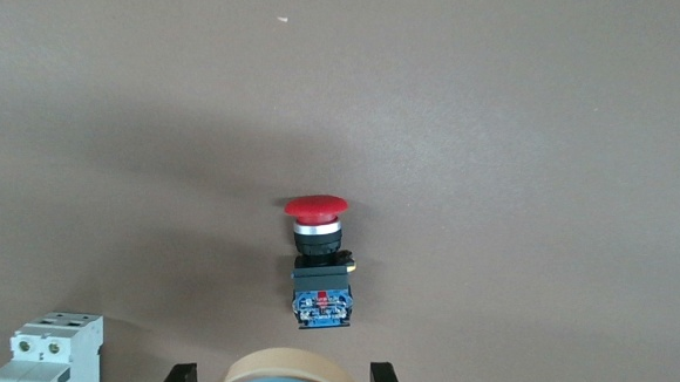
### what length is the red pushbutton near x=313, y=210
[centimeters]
3.6 centimeters

